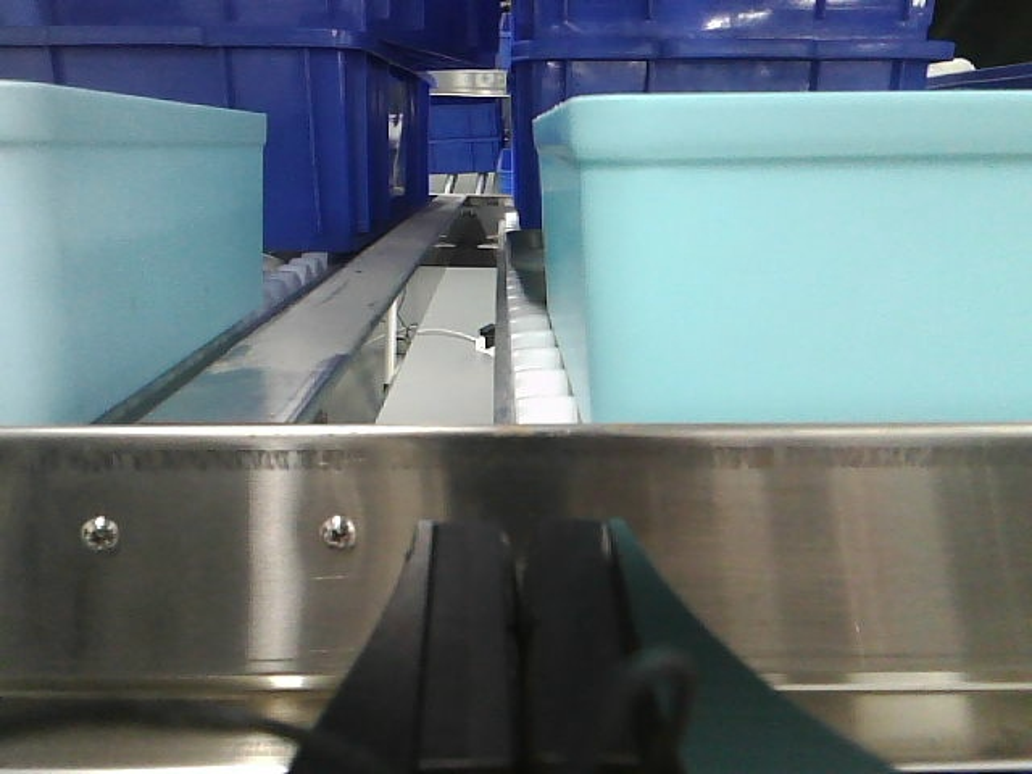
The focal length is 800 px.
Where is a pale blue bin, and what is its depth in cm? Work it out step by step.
Position in the image: (131, 194)
Opposite edges: (132, 97), (132, 391)
Span in the image = 391 - 97 = 294 px
Real span ≈ 11.1 cm
Depth = focal length · real span / span in the image = 800 · 11.1 / 294 = 30.2 cm
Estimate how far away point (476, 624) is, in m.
0.089
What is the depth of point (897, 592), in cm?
22.3
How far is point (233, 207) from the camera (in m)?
0.438
